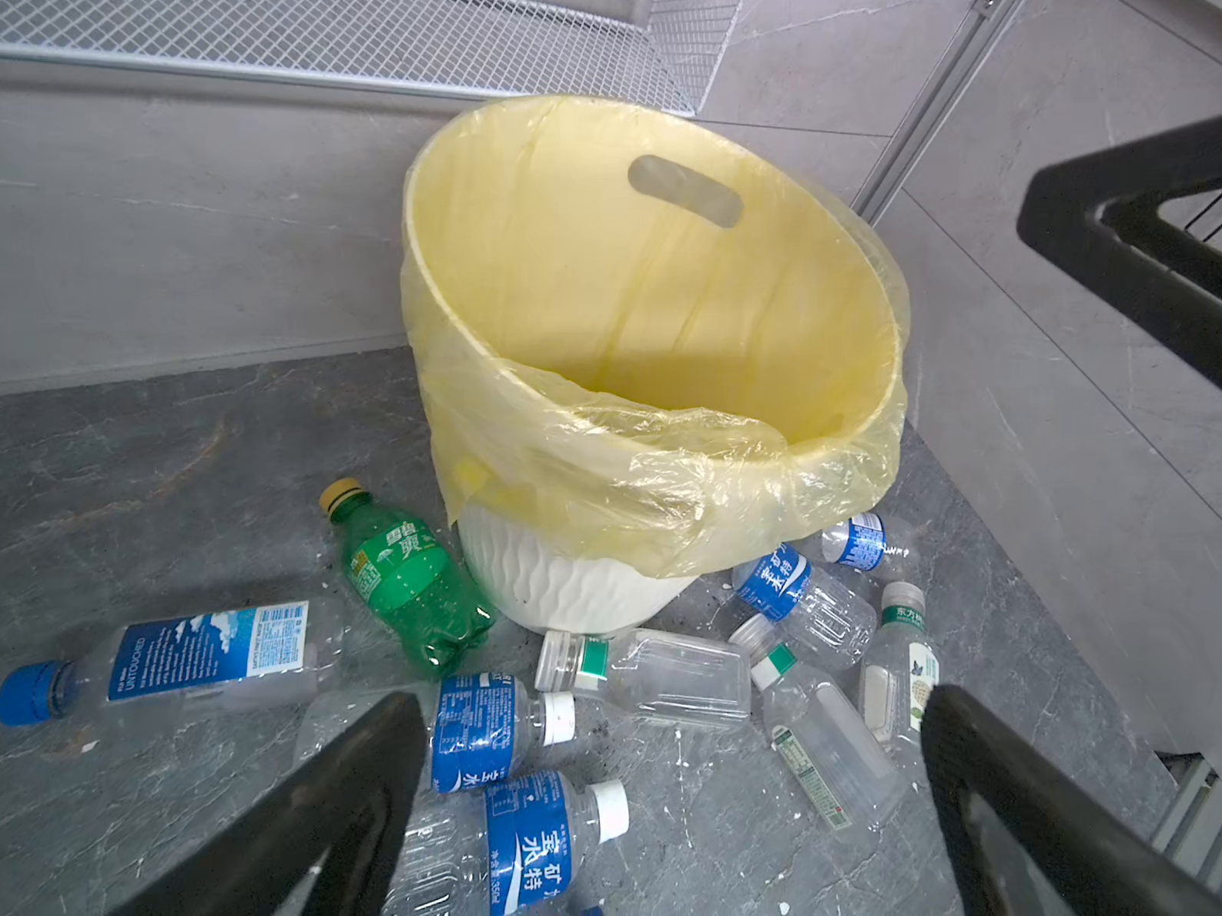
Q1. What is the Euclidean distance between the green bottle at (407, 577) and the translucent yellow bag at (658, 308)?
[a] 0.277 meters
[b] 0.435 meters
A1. a

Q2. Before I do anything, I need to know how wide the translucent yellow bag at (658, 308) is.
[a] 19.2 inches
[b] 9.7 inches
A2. b

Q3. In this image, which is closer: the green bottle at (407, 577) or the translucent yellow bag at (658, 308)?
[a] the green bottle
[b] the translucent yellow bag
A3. a

